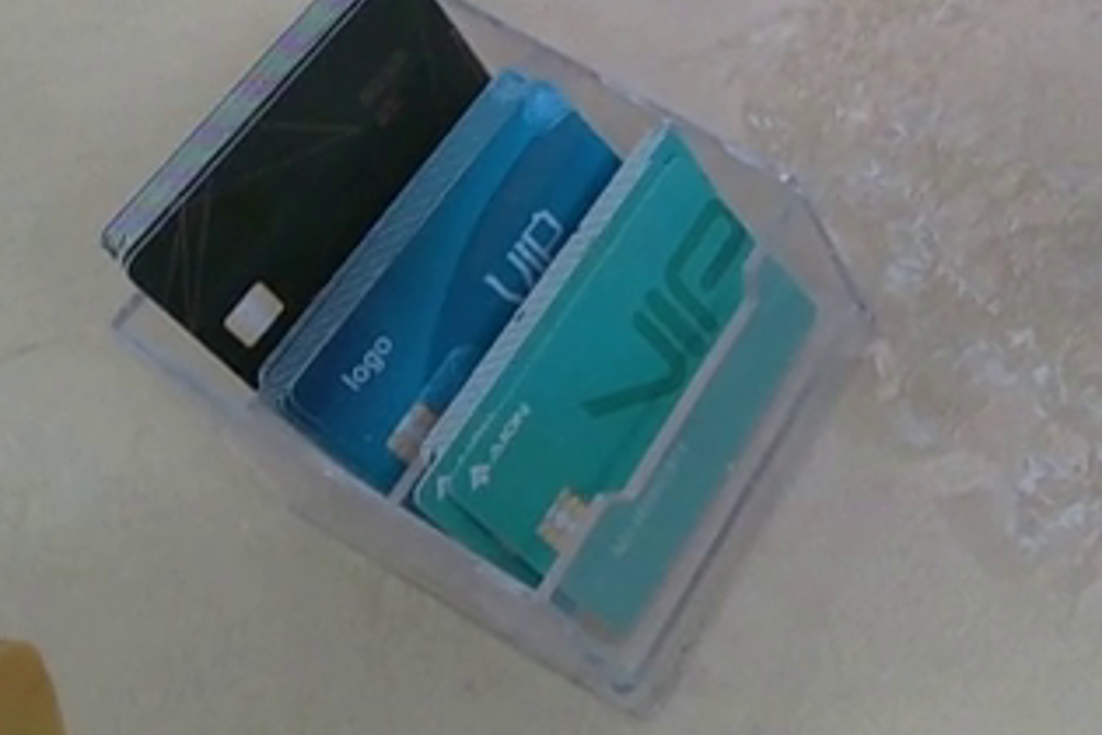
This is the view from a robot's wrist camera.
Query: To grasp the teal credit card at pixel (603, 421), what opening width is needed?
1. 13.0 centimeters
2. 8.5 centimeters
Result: 2. 8.5 centimeters
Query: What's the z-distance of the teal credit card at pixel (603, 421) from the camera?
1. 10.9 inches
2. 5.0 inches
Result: 1. 10.9 inches
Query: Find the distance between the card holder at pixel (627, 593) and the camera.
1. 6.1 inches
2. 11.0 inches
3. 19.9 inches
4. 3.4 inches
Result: 2. 11.0 inches
